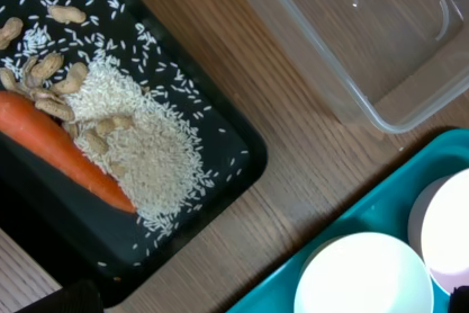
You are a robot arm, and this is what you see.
A person stands across from the camera looking straight at it. To that person, is the cup @ 366,295 on the right or left side of the carrot @ 30,128?
left
To grab the carrot @ 30,128, should the gripper head right or left in the camera's view?
left
Suppose the black tray @ 75,233 gets flicked horizontally so it leaves the picture as soon as possible. Does it go right or left?
left
Is the cup @ 366,295 in the direction the gripper goes when it moves right in the camera image?
yes
